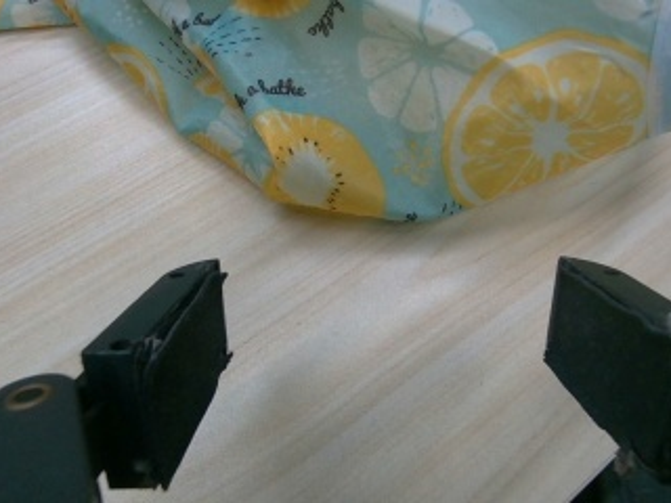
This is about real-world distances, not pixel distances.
straight-line distance the point at (97, 246) to the point at (172, 114): 53 millimeters
Euclidean the point at (181, 160)–the point at (583, 357): 142 millimeters
the point at (181, 160) or the point at (487, 365) farther away: The point at (181, 160)
larger camera distance the point at (583, 357) or the point at (59, 246): The point at (59, 246)
